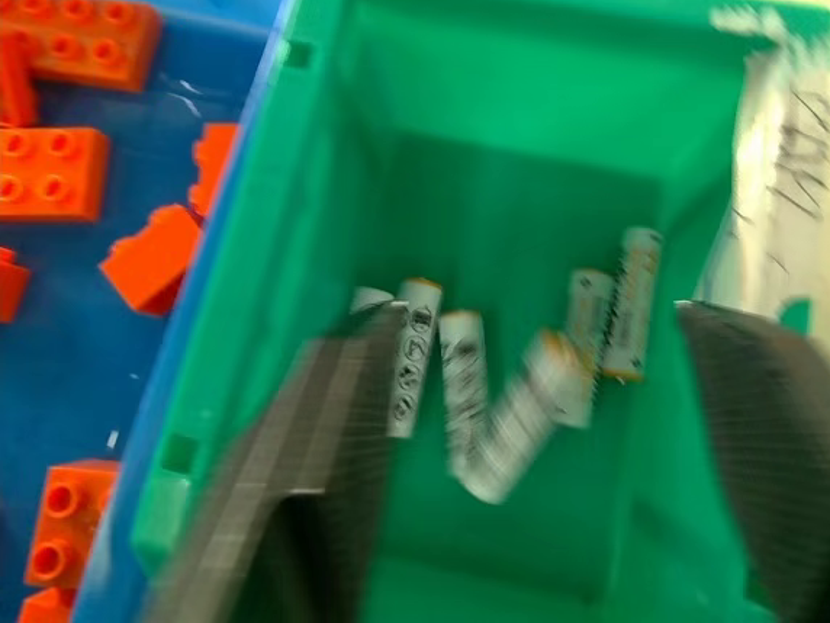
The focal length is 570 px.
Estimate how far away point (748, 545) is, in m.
0.072
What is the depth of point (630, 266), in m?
0.190
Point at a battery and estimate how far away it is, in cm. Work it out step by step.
Location: (627, 340)
Edge pixels: (621, 379), (642, 228)
Apparent size = √((642 - 621)² + (379 - 228)²) = 152 px
Physical size ≈ 5.1 cm
Depth = focal length × physical size / apparent size = 570 × 5.1 / 152 = 19.1 cm
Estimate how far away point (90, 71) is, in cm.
20.9
